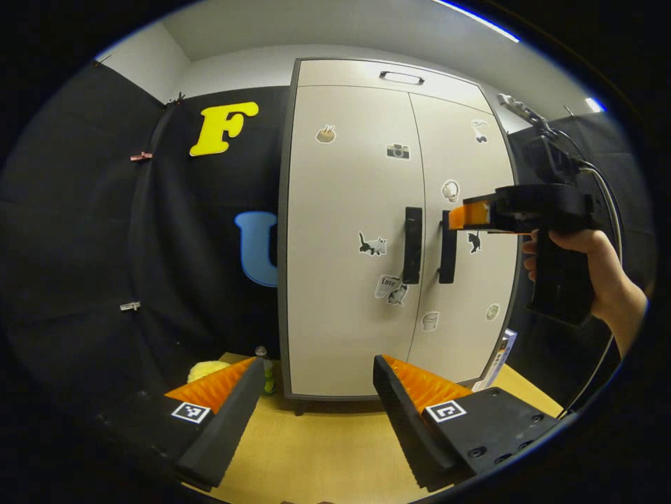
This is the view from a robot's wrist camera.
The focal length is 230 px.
### Of the two, pixel (444, 160) and pixel (240, 175), which one is farther back?
pixel (240, 175)

### how far away is pixel (383, 255) from the camera in this shot
Give it in m. Round it. Leave out the unit.
0.41

### what depth is pixel (196, 345) at
Give it in m. Round it. Leave out the unit.
0.80

### Given pixel (256, 152) and pixel (400, 316), return the one farther from the camera.
pixel (256, 152)

### Would you say pixel (434, 225) sits under 0.78 m away from the camera? Answer yes or no.
yes

### If you stretched a string from pixel (434, 225) straight to pixel (444, 160), how long would it be (m)? Round it. Leave out the unit.
0.17

